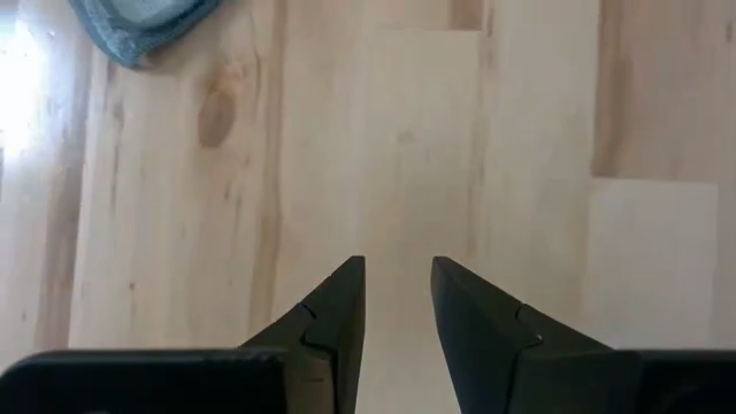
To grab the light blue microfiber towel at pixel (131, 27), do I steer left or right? left
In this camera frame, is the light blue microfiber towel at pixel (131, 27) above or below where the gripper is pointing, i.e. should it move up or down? up
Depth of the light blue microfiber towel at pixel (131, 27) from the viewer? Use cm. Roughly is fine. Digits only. 16
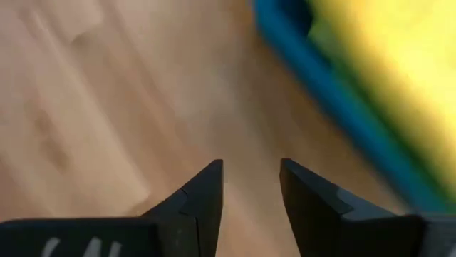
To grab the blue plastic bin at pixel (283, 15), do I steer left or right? right
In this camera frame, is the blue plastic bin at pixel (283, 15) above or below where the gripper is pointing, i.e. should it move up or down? up
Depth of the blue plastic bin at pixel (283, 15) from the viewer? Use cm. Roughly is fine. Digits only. 18
